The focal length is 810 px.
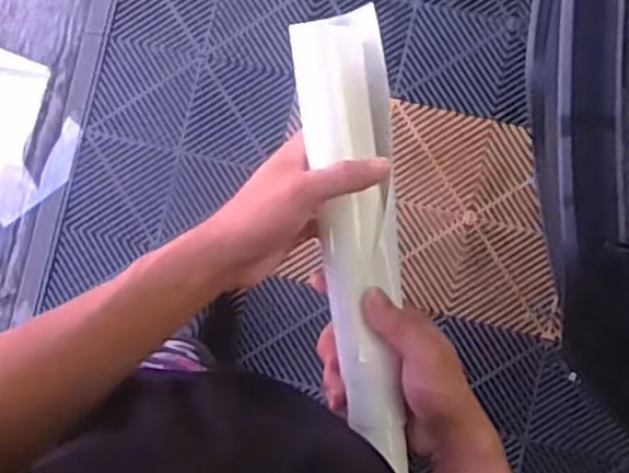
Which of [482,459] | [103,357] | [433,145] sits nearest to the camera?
[103,357]

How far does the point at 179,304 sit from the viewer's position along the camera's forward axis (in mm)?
525

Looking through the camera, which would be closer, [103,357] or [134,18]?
[103,357]

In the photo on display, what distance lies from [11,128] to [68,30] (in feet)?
0.742

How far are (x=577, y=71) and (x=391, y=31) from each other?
0.623m

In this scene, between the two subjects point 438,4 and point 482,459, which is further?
point 438,4

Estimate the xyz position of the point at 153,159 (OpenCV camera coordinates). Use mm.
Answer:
(-316, -152, 1582)

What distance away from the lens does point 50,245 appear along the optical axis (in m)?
1.569

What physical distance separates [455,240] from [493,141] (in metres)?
0.206

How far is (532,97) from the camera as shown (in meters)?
1.245

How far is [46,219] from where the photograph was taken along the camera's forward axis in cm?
157.3

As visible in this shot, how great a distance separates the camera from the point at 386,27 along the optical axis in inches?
62.59

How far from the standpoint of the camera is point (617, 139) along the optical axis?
39.41 inches

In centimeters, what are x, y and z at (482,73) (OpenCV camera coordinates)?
(33.1, -31.9, 160.4)

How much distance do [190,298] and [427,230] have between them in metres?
1.102

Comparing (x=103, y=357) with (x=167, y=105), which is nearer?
(x=103, y=357)

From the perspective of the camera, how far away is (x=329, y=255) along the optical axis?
1.860ft

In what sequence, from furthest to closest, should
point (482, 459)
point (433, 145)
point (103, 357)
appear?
point (433, 145)
point (482, 459)
point (103, 357)

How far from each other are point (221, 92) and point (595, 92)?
2.568 feet

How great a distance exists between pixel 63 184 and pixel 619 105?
1047 millimetres

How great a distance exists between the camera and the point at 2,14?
5.302 ft

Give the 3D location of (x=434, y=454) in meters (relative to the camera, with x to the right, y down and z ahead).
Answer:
(0.086, 0.156, 0.578)

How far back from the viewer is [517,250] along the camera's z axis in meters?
1.570
